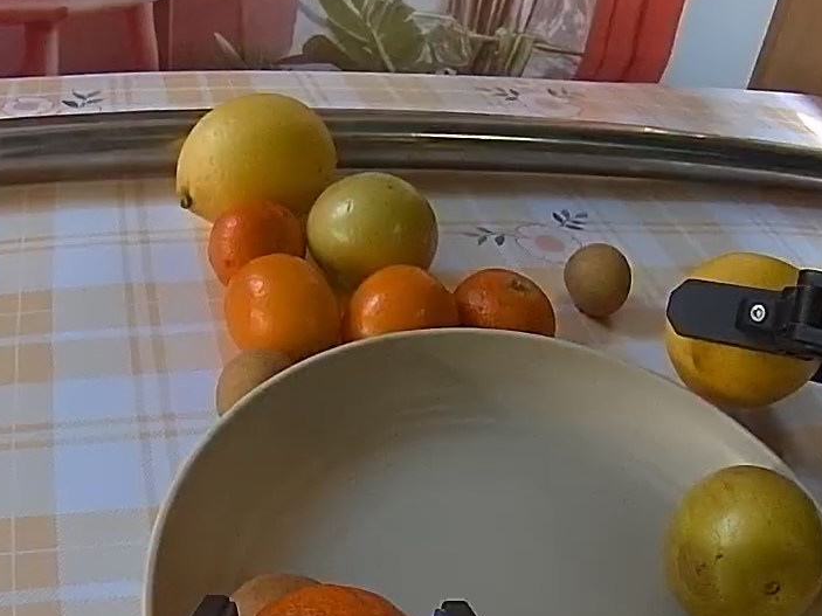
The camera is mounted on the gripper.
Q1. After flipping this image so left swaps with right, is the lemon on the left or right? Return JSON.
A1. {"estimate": "left"}

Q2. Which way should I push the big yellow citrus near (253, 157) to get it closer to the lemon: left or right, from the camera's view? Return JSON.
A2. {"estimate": "right"}

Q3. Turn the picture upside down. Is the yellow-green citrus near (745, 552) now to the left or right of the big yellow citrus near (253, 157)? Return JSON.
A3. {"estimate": "left"}

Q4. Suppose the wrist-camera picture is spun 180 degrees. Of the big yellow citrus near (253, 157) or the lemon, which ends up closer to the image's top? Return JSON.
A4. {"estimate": "the lemon"}

